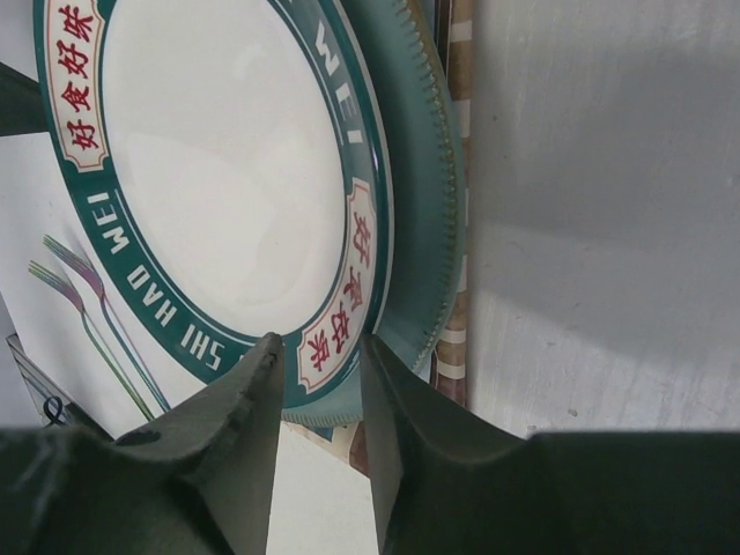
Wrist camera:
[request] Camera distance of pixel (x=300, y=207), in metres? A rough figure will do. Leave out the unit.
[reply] 0.18
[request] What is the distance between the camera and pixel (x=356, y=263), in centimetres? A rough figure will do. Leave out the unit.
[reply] 15
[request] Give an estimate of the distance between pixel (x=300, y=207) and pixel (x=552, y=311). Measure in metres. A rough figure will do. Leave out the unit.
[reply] 0.09
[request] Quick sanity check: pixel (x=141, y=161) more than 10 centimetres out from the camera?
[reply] yes
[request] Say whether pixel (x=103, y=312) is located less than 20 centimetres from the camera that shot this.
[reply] no
